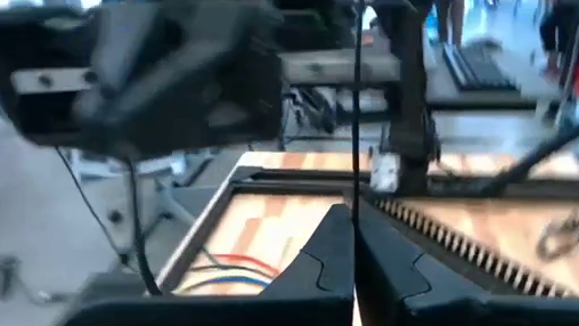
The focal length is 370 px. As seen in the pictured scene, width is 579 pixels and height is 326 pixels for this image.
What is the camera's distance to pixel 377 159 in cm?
80.2

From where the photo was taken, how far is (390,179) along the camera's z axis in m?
0.724

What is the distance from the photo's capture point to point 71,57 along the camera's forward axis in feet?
0.587

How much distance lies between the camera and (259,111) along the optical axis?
0.156m

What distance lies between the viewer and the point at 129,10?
0.500 ft

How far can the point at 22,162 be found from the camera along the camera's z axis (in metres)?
2.892

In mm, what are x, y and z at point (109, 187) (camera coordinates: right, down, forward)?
(-1114, 153, 2402)

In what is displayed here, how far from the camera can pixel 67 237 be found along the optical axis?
81.21 inches

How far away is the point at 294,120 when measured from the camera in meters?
2.914

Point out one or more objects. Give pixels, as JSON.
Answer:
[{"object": "very thin dark ziptie", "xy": [355, 89]}]

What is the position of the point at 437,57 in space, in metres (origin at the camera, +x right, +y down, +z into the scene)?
(0.505, -0.360, 1.220)

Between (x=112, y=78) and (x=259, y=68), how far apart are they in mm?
56

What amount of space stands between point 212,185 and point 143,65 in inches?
85.46

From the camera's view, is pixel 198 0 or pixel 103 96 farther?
pixel 198 0

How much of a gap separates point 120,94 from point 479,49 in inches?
54.62

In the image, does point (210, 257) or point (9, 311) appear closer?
point (210, 257)

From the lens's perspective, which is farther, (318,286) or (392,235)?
(392,235)

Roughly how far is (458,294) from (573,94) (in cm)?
304.8
